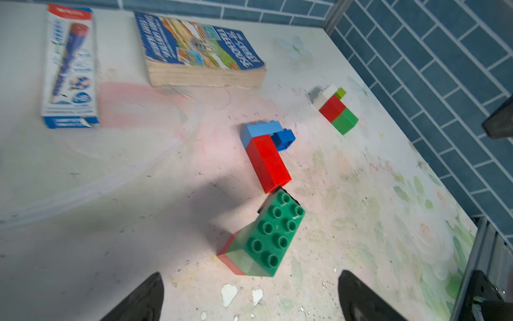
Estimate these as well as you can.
Which way to the book at pixel (x=195, y=54) from the tool tip, left or right?
=> Left
Before approaching the green brick at pixel (x=346, y=121), how far must I move horizontally and vertically to be lined up? (in cm) Write numbers in words.
=> Right: twenty centimetres; up: zero centimetres
how far in front of the tool tip is the book at pixel (x=195, y=54), along the approach
(in cm) Write numbers in words.
=> Twenty-eight centimetres
